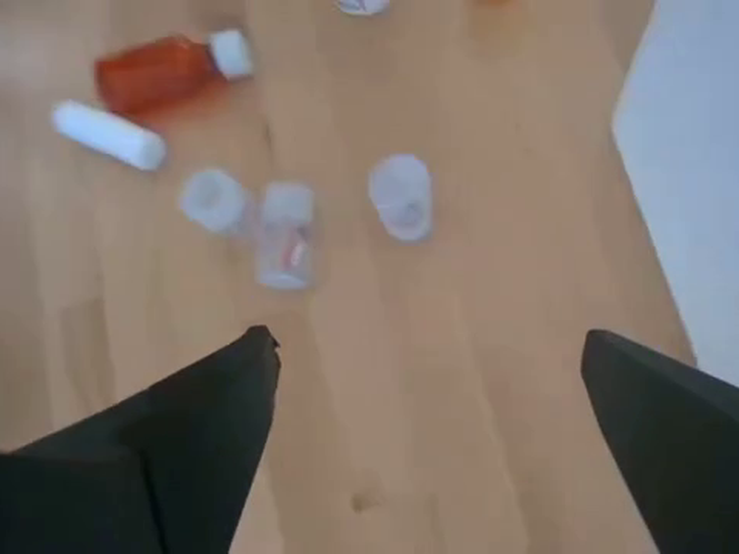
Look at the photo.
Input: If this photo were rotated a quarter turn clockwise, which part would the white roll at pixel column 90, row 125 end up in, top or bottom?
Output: top
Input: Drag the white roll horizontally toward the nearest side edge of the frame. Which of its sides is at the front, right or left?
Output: left
